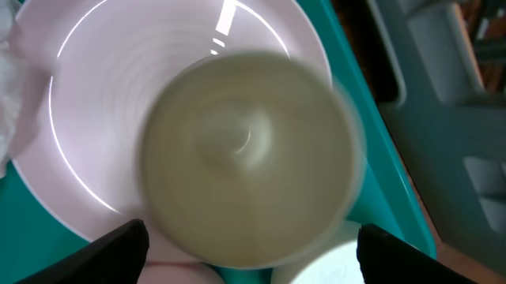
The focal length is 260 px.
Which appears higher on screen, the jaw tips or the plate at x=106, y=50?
the plate at x=106, y=50
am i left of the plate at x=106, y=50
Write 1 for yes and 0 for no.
0
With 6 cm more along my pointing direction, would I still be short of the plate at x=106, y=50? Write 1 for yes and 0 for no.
1
